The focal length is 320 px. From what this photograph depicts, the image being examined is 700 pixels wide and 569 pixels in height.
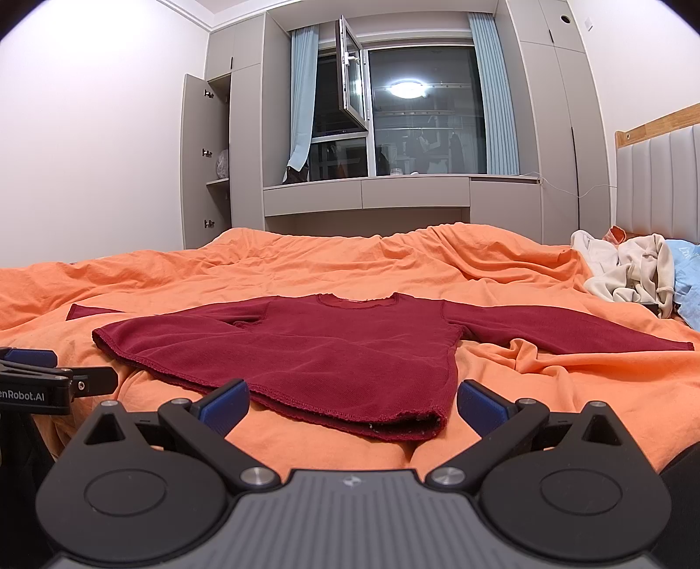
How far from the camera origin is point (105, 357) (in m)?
0.277

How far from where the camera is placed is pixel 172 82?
163.3 centimetres

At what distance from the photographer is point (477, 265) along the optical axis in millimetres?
922

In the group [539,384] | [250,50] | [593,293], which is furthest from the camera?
[250,50]

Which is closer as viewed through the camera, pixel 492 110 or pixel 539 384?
pixel 539 384

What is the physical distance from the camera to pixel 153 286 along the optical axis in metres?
0.905

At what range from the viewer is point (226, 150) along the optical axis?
2237mm

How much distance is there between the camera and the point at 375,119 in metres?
2.526

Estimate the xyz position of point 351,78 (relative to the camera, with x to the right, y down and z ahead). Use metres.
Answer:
(-0.019, -1.729, 2.065)

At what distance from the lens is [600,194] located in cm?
153.4

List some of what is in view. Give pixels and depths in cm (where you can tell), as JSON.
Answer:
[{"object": "orange bedcover", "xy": [546, 394]}, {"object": "padded headboard", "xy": [655, 184]}, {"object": "open cupboard door", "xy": [194, 156], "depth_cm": 202.5}, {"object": "dark window", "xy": [416, 113]}]

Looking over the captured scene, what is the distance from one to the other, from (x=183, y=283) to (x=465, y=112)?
2632 mm

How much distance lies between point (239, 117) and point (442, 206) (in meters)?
1.568

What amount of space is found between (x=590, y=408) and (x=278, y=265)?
3.991 ft

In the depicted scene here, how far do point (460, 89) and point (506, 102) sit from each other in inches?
22.53

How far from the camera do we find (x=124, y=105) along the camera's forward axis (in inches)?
51.72

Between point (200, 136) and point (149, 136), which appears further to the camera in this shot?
point (200, 136)

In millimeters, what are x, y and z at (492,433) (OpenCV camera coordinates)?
(34, 32, 70)
